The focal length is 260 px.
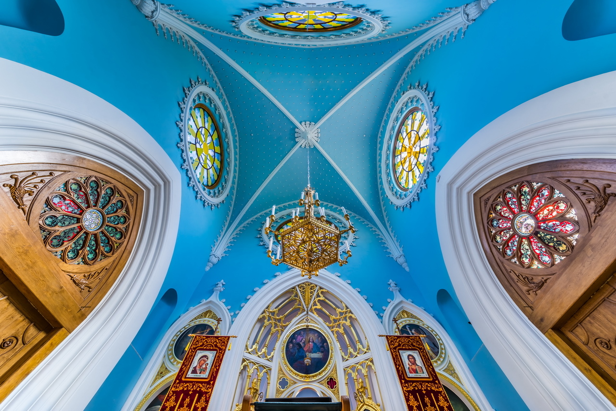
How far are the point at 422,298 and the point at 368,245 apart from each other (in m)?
2.34

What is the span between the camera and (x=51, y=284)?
3783mm

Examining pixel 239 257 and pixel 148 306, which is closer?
pixel 148 306

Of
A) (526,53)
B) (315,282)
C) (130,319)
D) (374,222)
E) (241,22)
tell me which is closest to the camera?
(526,53)

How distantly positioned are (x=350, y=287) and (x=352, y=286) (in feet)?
0.44

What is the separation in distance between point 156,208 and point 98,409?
145 inches

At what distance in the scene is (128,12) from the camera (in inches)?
171

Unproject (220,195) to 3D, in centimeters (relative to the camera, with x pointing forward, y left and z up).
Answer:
(827, 281, 32)

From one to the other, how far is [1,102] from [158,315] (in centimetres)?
522

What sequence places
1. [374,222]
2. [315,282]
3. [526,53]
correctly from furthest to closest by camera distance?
[374,222]
[315,282]
[526,53]

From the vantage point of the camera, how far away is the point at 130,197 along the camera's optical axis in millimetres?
5160

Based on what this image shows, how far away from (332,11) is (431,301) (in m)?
6.89

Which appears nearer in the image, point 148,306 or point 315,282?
point 148,306

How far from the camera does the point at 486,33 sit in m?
4.41

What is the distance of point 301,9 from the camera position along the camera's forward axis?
16.2 feet

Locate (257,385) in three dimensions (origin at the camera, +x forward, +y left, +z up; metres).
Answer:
(5.62, 1.10, -3.91)

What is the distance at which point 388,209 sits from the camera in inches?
337

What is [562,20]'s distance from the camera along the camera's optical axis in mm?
3256

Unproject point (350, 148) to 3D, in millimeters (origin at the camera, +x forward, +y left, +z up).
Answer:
(9406, -1532, 2075)

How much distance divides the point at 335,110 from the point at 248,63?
3.09 metres

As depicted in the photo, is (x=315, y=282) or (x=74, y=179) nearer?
(x=74, y=179)

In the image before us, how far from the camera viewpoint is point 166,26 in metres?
5.32

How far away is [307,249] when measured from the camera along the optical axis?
5.05m
